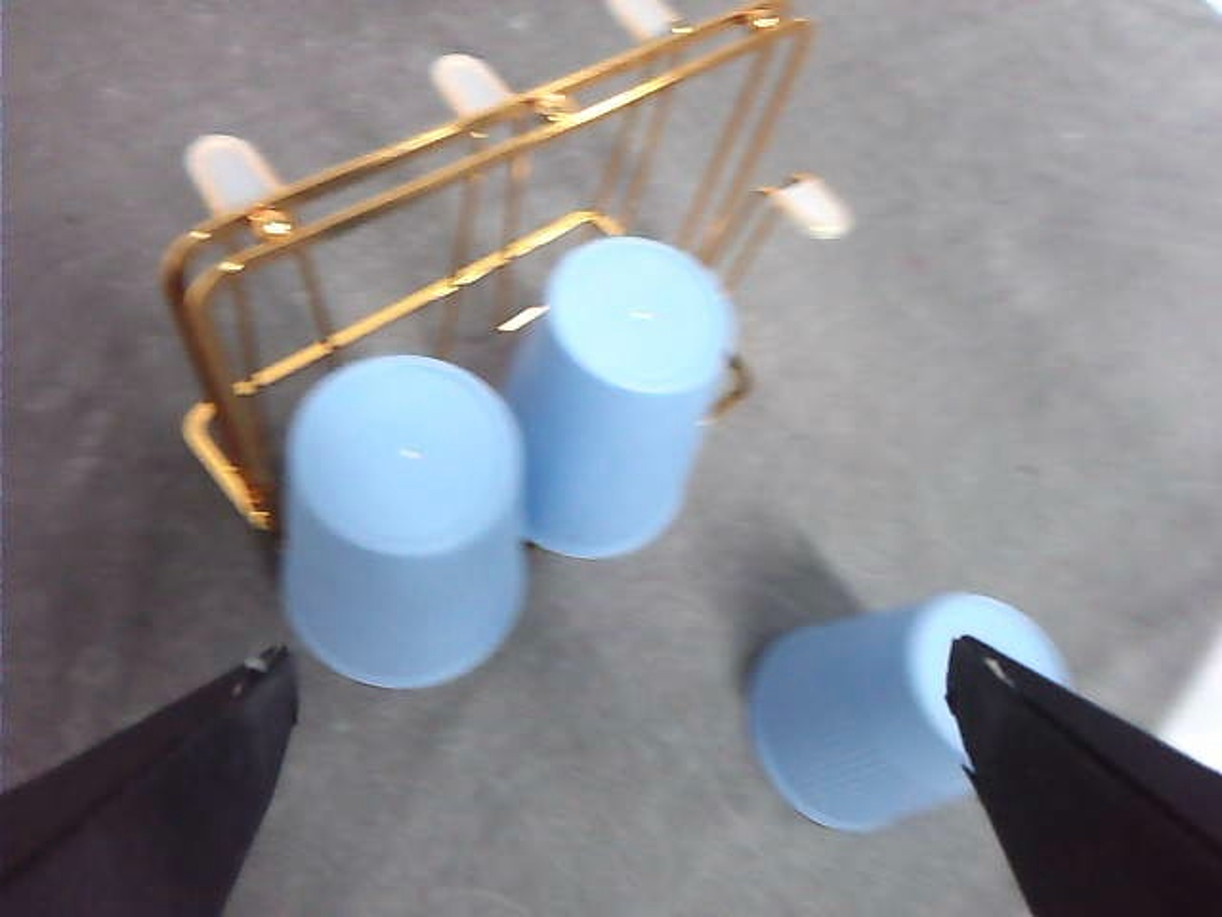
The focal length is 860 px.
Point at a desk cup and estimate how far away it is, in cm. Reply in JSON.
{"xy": [888, 717], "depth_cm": 29.0}
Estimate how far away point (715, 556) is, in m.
0.400
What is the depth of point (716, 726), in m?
0.367
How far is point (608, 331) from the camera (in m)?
0.255
